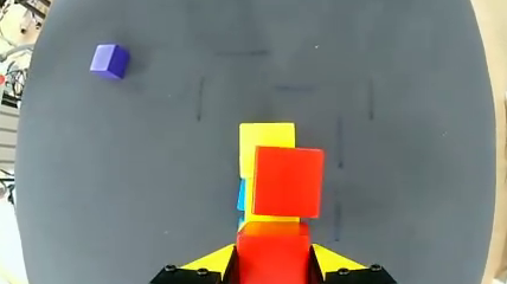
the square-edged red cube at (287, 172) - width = 2.9 cm
